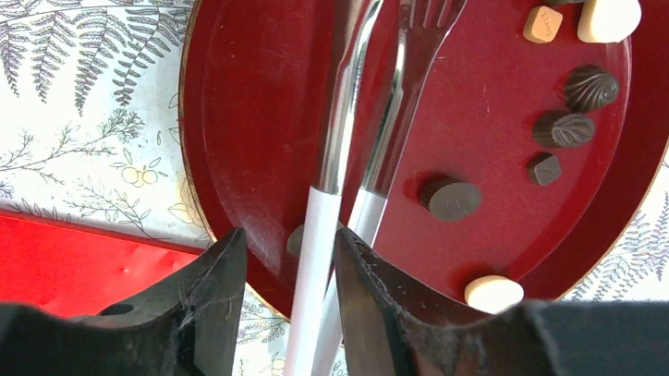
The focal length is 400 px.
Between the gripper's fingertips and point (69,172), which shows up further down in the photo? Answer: the gripper's fingertips
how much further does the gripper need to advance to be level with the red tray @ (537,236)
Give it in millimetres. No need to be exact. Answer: 72
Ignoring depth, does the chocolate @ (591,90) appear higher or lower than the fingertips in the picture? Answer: higher
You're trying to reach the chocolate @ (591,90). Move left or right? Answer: right
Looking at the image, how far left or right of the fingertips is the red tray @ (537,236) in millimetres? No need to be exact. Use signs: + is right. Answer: 175
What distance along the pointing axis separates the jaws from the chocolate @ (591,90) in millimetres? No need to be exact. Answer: 120
